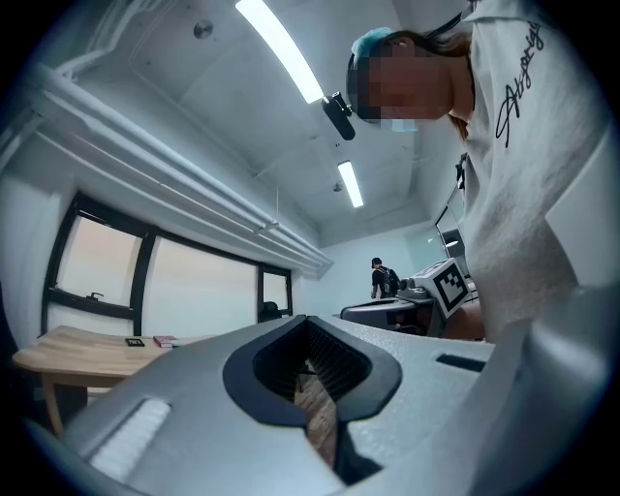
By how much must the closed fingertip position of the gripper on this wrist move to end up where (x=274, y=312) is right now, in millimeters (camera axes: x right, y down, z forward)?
(-493, 959, 1879)

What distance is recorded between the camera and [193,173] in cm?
91.4

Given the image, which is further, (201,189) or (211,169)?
(211,169)

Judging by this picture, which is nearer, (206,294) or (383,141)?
(206,294)

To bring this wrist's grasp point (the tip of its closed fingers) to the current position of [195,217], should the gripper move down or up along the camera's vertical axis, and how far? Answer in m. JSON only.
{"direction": "up", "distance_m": 0.333}

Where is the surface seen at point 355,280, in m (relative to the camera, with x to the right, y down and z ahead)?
(1.127, 0.894, 3.346)

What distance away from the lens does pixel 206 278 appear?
161.1 centimetres

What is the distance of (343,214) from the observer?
12.864ft

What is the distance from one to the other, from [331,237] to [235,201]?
3.072 meters

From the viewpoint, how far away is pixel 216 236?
155.2cm

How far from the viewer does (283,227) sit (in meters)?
1.926

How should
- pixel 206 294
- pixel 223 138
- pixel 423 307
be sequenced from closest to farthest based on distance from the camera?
pixel 423 307, pixel 206 294, pixel 223 138

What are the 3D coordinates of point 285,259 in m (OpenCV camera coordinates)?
(-0.426, 0.301, 2.721)

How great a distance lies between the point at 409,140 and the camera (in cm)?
199.5

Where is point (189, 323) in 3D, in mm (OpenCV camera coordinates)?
(-1327, 898, 1252)

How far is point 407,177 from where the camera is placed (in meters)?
2.784

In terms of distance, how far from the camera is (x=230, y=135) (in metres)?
1.726

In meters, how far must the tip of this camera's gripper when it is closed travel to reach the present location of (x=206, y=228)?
1.786

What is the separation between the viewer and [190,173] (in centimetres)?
90.3

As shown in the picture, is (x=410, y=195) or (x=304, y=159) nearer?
(x=304, y=159)

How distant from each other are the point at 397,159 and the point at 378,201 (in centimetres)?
131.5

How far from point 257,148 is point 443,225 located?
399.1 centimetres

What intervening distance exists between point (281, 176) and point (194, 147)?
5.078 ft

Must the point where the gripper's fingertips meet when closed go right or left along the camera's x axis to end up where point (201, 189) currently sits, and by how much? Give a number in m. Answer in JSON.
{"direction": "left", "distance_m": 0.989}

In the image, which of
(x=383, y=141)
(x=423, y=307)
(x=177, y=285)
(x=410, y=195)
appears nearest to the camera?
(x=423, y=307)

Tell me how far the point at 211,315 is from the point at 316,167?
9.270ft

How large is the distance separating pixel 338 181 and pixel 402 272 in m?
2.397
